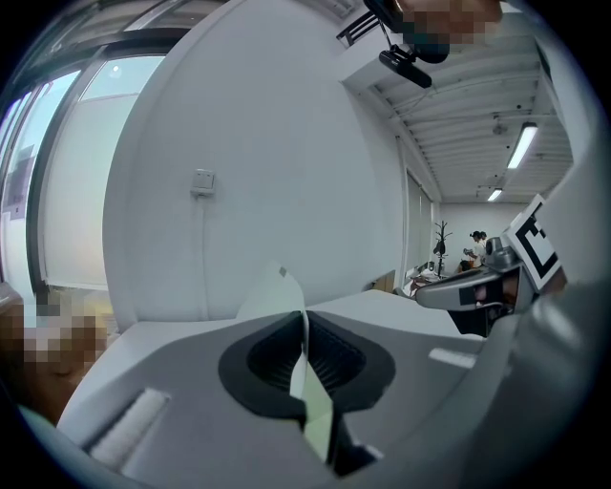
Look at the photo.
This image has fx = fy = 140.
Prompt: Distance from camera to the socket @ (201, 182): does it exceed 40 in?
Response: Nope

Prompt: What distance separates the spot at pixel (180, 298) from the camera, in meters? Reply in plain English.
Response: Relative to the camera, the spot at pixel (180, 298) sits at a depth of 0.414 m.

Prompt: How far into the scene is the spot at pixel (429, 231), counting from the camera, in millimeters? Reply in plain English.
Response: The estimated depth of the spot at pixel (429, 231) from the camera is 3406 mm.

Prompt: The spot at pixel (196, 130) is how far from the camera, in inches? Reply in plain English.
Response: The spot at pixel (196, 130) sits 15.5 in from the camera.

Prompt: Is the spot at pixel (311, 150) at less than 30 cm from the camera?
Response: Nope

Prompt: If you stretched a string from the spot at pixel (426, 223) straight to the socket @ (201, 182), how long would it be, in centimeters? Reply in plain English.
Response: The direct distance between the spot at pixel (426, 223) and the socket @ (201, 182) works out to 453.6 cm.

